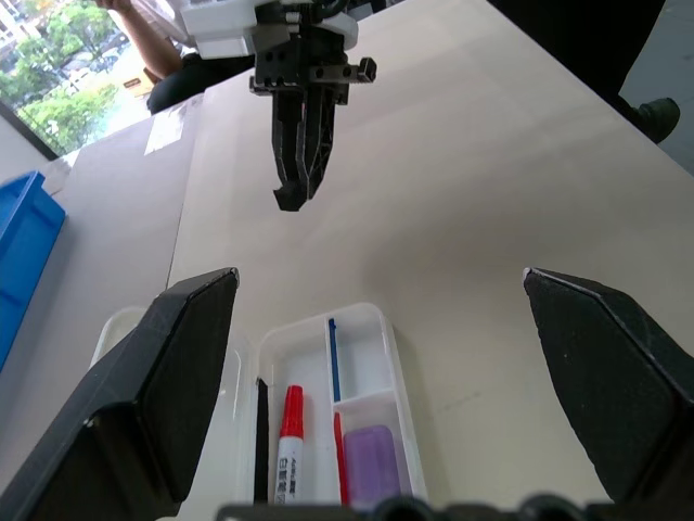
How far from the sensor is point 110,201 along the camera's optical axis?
0.546 meters

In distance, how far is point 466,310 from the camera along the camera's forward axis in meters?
0.258

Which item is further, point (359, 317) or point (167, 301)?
point (359, 317)

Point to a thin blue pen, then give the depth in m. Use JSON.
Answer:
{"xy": [333, 359], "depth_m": 0.261}

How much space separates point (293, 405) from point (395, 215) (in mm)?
160

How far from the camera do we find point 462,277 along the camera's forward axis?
0.897 feet

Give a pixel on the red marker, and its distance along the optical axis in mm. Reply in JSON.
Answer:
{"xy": [290, 441], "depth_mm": 234}

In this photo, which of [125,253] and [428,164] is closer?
[428,164]

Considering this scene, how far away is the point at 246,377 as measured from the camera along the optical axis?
28.5 cm

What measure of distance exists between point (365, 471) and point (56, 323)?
36.7cm

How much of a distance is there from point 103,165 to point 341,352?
0.547 metres

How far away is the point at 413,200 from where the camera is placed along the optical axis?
13.18 inches

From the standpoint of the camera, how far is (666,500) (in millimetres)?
61

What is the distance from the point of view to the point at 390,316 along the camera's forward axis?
27.5 centimetres

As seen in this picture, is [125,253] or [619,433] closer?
[619,433]

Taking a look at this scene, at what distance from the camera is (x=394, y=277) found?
0.961ft

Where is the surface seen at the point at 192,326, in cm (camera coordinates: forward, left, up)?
(7.5, 2.7, -1.1)

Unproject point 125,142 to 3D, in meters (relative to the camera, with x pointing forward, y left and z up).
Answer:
(0.658, 0.342, 0.185)

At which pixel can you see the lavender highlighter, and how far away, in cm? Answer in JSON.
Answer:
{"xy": [370, 460], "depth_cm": 21.0}

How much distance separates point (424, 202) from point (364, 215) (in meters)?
0.048
